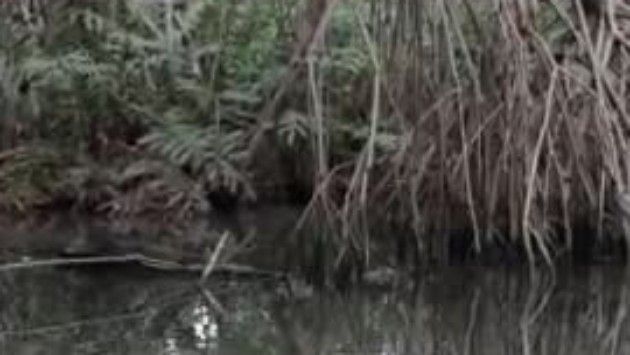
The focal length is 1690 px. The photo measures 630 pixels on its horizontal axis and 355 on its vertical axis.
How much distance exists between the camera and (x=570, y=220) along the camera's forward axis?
7591mm

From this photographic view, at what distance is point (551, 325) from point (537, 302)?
47 cm

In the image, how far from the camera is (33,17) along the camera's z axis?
1050 cm

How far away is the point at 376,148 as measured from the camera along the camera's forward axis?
8.06 metres

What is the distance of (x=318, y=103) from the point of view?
734 centimetres

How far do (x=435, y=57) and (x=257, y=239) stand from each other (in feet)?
6.68

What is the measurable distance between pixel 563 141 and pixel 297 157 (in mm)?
2847

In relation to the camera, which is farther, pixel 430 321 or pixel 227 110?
pixel 227 110

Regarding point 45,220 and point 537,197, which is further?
point 45,220

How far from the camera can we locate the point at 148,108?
1018 centimetres

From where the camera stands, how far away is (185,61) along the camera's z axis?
1020cm

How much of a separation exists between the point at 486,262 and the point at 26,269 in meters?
2.19

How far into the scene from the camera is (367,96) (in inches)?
349

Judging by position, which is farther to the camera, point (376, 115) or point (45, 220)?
point (45, 220)

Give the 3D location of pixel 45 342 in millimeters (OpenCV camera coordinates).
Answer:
(-1000, 612, 6331)

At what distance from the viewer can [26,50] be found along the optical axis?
1027cm

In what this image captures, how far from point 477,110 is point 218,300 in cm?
137

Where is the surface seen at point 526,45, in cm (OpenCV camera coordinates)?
(88, -55, 697)

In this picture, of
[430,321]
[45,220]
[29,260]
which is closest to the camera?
[430,321]

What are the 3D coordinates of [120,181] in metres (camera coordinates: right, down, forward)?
(-1.15, 0.02, 10.05)

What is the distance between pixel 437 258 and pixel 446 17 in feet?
4.69

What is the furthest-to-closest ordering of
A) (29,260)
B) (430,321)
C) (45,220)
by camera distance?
(45,220), (29,260), (430,321)

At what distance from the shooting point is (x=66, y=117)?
1031 centimetres
